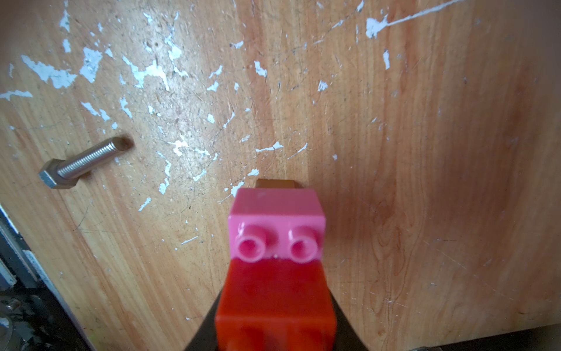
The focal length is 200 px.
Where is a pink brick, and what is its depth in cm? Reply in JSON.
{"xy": [275, 218], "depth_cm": 6.8}
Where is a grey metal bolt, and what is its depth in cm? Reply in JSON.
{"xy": [59, 173], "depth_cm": 15.6}
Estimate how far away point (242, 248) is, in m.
0.066
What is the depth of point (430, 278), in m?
0.192
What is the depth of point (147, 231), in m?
0.193
